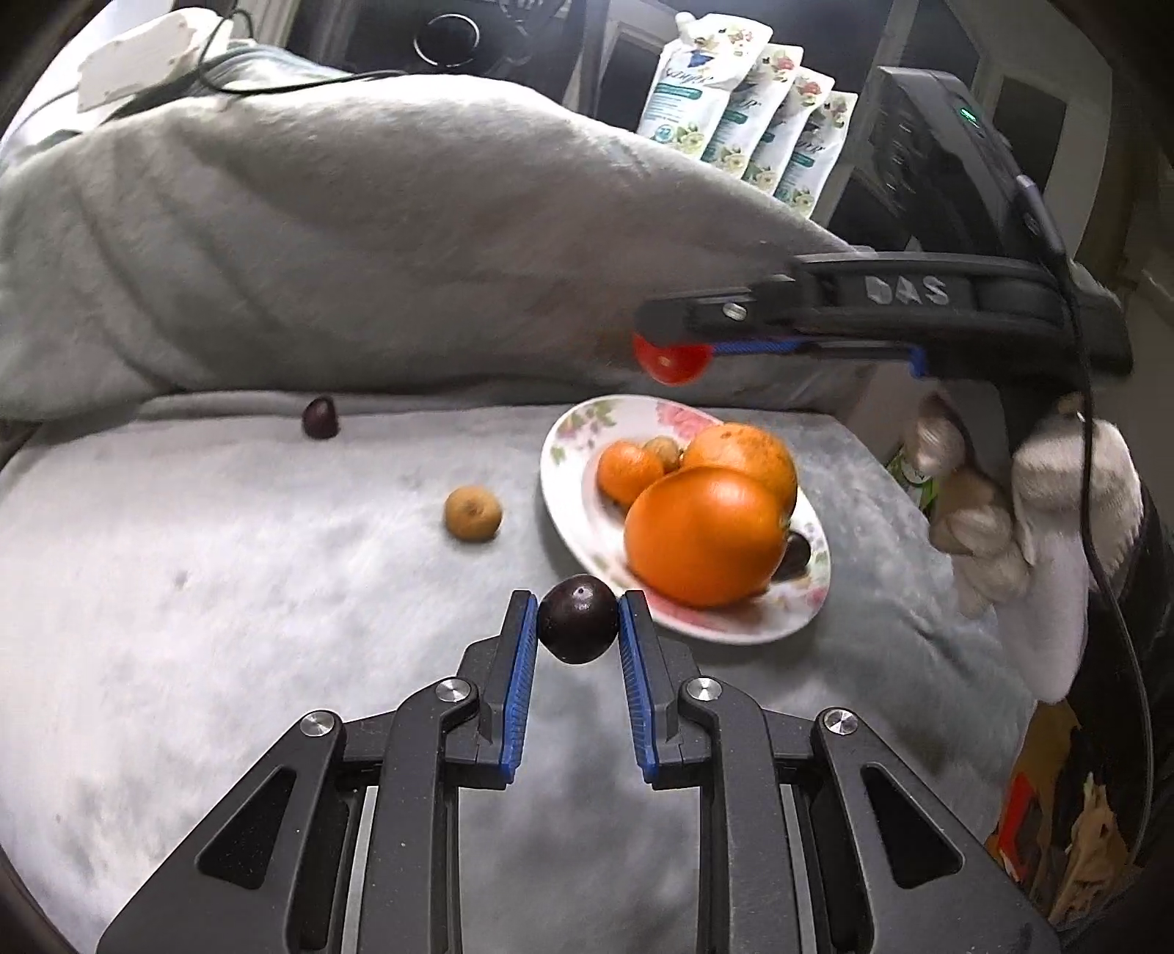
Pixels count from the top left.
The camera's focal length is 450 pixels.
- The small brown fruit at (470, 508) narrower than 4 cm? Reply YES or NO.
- YES
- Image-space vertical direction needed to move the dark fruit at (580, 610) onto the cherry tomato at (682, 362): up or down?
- up
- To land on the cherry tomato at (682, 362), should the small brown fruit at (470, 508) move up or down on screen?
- up
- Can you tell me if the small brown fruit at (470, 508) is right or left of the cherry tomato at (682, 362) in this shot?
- left
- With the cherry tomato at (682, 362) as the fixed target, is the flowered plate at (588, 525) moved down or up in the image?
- up
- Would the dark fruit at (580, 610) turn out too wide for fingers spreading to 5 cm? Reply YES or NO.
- NO
